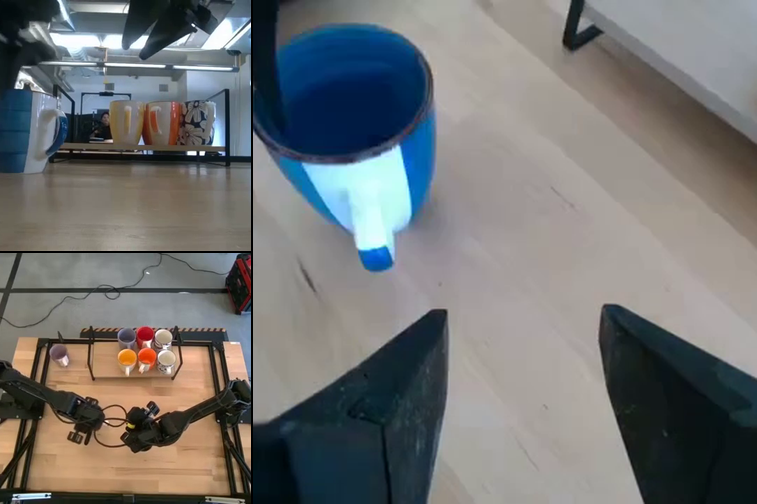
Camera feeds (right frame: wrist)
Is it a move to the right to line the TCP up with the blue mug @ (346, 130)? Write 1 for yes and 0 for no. 0
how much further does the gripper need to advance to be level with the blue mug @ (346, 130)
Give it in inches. Something like 7.0 in.
